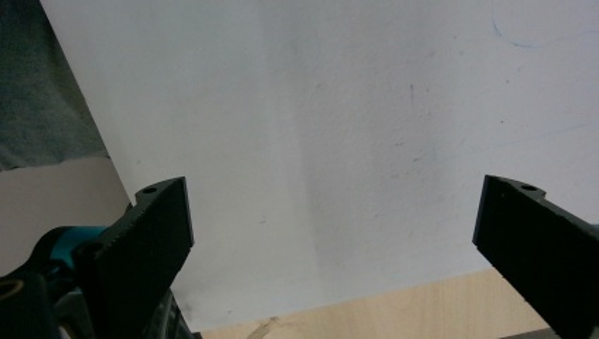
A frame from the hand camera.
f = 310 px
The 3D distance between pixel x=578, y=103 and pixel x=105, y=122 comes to 37 centimeters.
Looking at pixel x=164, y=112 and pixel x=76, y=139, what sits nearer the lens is pixel x=164, y=112.
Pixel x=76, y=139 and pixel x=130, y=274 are 33 centimeters apart.
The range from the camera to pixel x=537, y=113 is 24 centimeters.
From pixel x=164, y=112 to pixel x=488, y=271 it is 34 centimeters.
